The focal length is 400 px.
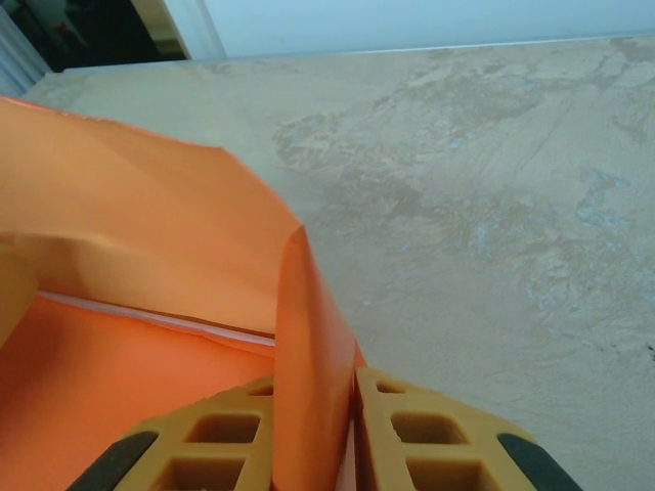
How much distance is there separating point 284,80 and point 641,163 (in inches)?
14.05

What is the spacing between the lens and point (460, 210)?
12.03 inches

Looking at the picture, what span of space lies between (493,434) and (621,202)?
0.288m

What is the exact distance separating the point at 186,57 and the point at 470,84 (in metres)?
0.462

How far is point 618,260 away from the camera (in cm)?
25.6

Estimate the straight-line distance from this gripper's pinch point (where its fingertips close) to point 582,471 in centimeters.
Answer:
18.0

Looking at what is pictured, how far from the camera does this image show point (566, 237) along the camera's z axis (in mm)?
273

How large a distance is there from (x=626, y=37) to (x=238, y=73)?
16.38 inches

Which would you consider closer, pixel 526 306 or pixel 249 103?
pixel 526 306

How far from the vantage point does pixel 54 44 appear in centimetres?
250.5

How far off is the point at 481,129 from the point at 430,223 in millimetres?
114

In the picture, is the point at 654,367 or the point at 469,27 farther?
the point at 469,27

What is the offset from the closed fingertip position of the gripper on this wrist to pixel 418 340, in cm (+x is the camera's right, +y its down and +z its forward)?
(5.8, 2.7, 15.9)

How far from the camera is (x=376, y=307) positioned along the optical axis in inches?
10.70

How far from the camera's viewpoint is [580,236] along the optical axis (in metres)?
0.271

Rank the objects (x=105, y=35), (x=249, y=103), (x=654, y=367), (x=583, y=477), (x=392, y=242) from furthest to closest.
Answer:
1. (x=105, y=35)
2. (x=249, y=103)
3. (x=392, y=242)
4. (x=654, y=367)
5. (x=583, y=477)

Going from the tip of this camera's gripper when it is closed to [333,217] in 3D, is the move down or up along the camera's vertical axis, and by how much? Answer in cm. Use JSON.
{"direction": "up", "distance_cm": 5.5}

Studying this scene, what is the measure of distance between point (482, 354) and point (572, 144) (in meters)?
0.197

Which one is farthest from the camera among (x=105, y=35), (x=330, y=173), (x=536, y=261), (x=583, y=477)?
(x=105, y=35)

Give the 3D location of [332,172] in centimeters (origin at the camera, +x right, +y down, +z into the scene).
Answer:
(0.6, -6.3, 36.0)

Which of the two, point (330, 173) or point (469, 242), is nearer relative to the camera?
point (469, 242)

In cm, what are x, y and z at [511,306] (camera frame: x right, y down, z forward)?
(11.7, 4.0, 25.3)

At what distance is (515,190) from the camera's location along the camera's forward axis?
0.306 m

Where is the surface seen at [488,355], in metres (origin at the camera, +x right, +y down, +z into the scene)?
(0.097, 0.067, 0.238)

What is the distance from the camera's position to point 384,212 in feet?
1.048

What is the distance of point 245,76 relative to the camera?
496mm

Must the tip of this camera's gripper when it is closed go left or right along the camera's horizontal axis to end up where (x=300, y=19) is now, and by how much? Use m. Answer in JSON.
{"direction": "left", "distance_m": 0.034}
